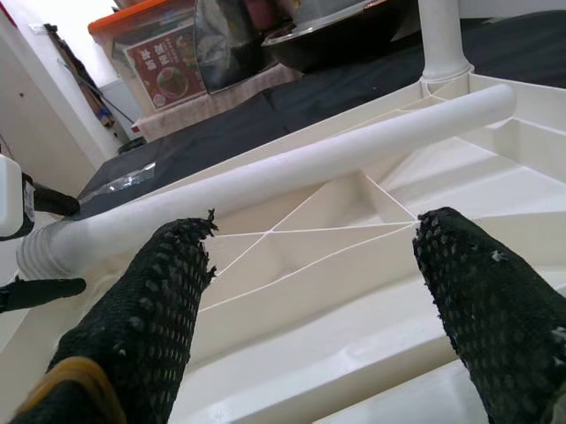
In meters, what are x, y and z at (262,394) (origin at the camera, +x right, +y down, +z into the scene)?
(-0.008, 0.080, 0.156)

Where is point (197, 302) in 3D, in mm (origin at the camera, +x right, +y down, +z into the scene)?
(-20, 23, 90)

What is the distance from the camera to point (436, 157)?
278 millimetres

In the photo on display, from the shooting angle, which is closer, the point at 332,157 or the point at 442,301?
the point at 442,301

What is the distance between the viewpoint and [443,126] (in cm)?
23.8

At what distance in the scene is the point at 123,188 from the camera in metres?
0.48

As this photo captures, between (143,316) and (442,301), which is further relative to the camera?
(442,301)

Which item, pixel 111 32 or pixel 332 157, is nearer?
pixel 332 157

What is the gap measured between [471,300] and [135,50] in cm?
110.1

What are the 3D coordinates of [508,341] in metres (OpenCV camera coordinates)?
(0.041, 0.024, 0.064)

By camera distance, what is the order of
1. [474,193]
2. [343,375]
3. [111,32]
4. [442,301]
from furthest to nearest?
[111,32], [474,193], [343,375], [442,301]

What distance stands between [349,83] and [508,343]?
1.751 feet

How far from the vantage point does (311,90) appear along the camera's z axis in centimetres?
58.7

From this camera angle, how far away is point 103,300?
6.6cm

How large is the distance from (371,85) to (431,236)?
460 millimetres

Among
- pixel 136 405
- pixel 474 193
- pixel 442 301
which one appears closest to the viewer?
pixel 136 405

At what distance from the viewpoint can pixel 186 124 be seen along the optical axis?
989 millimetres

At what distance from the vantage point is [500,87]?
0.767ft

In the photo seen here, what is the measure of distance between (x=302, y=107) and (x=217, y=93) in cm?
49.1

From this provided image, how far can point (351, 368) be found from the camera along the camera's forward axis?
0.491 feet

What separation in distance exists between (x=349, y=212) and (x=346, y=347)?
0.365ft

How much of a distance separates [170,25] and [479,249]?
1.05 metres

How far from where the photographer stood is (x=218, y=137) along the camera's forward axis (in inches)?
21.07
